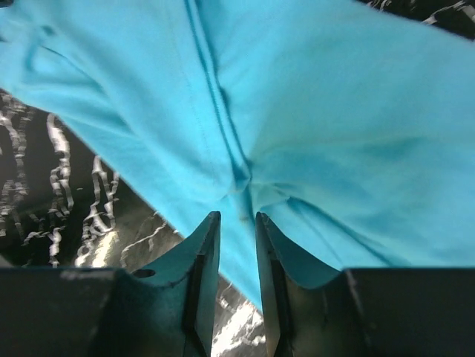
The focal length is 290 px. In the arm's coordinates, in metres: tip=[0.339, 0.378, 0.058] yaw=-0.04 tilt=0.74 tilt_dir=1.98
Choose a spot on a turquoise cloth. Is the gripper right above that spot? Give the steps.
Turquoise cloth: at (319, 114)
Spot straight below the gripper: (255, 203)
Error right in the picture ≈ 0.036 m
Error up in the picture ≈ 0.052 m
Picture right, in the arm's axes = (cos(yaw), sin(yaw)) = (cos(-0.04), sin(-0.04)) = (0.999, -0.040)
Picture up, in the arm's axes = (-sin(yaw), cos(yaw)) = (0.040, 0.999)
Move = error right × picture right + error up × picture up = 0.036 × (0.999, -0.040) + 0.052 × (0.040, 0.999) = (0.038, 0.051) m
Goal = tip + move = (0.339, 0.378) + (0.038, 0.051) = (0.377, 0.429) m
Distance to move = √(0.038² + 0.051²) = 0.064 m
Lined up (within 0.02 m)? 0.064 ≥ 0.02, so no
